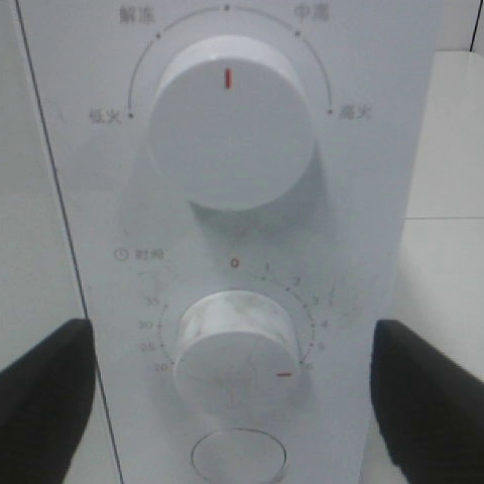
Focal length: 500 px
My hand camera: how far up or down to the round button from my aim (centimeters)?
Down 8.6 centimeters

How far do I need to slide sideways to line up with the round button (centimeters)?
Right 0.2 centimeters

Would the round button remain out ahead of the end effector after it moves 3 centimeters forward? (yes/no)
Yes

